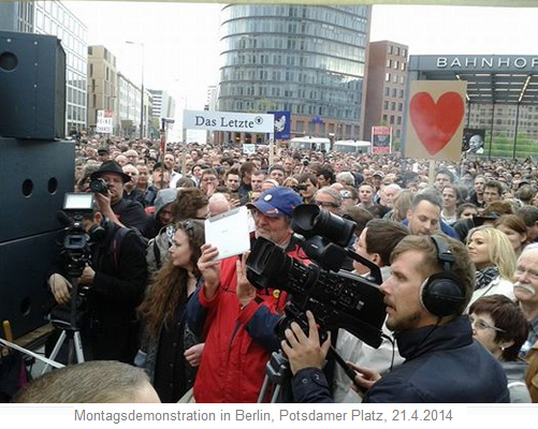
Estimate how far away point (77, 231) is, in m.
2.406
